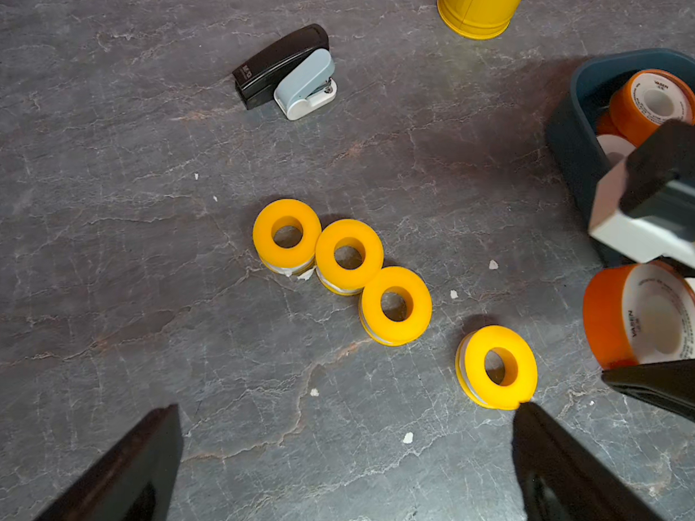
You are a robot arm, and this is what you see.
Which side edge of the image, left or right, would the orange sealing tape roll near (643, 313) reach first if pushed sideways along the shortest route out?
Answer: right
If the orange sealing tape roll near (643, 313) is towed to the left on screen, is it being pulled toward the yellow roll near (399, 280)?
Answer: yes
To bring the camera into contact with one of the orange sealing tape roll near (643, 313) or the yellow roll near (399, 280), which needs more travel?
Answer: the yellow roll
